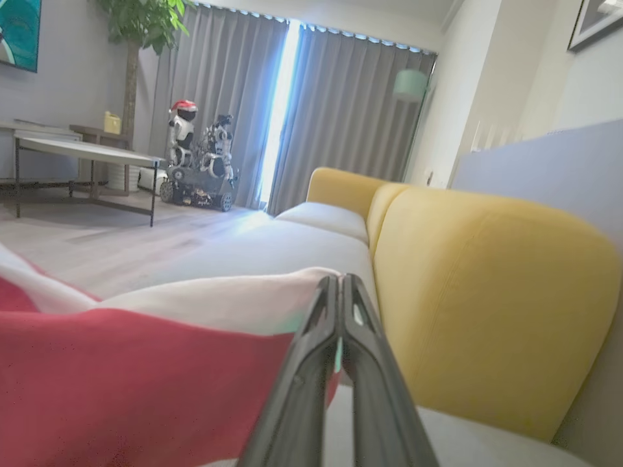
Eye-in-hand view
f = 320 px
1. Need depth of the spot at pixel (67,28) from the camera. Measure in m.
2.681 metres.
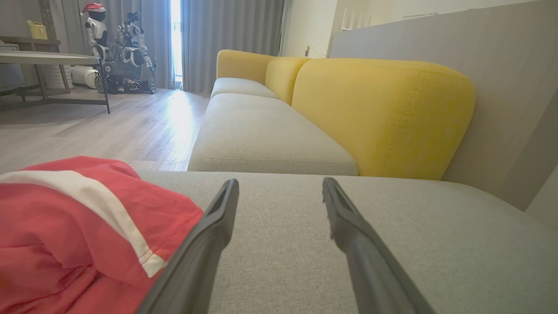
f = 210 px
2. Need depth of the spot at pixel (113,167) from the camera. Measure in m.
0.223 metres.
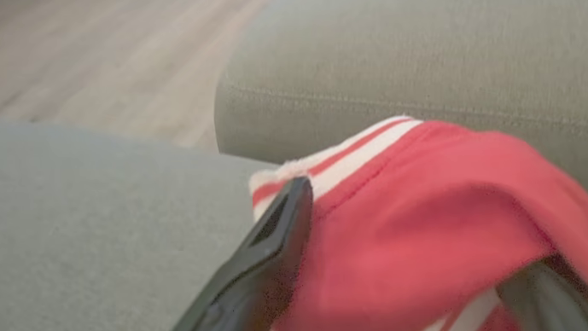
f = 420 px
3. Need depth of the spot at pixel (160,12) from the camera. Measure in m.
1.473 metres.
